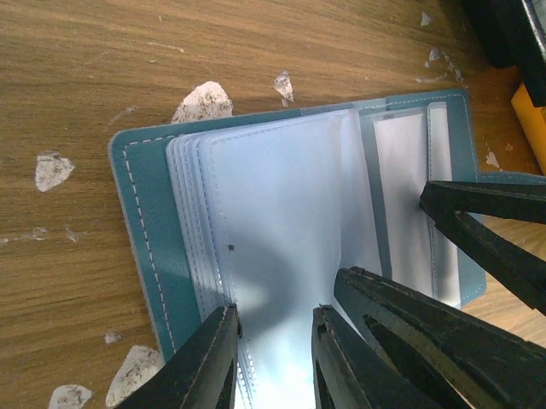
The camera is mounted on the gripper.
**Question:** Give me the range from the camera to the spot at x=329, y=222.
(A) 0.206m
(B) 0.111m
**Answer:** B

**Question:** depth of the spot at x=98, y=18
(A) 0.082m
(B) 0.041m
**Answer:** A

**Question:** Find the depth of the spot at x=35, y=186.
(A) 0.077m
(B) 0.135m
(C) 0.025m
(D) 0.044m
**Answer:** A

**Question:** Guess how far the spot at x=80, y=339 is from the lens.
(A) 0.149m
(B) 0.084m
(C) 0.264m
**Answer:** B

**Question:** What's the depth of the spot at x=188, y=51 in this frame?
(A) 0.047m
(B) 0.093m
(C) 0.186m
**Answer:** B

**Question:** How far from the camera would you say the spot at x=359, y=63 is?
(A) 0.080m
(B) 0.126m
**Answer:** B

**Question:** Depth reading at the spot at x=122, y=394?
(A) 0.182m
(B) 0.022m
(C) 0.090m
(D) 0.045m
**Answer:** C

